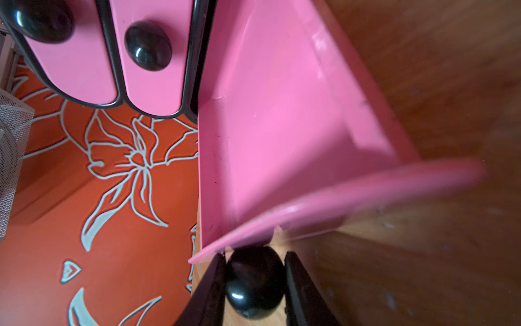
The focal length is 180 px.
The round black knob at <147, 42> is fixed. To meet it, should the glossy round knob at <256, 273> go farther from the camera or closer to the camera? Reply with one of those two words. Farther.
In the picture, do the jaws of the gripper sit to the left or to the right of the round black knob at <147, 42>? Right.
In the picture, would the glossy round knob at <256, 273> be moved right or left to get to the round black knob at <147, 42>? Left.
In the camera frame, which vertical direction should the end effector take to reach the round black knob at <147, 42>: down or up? Up.
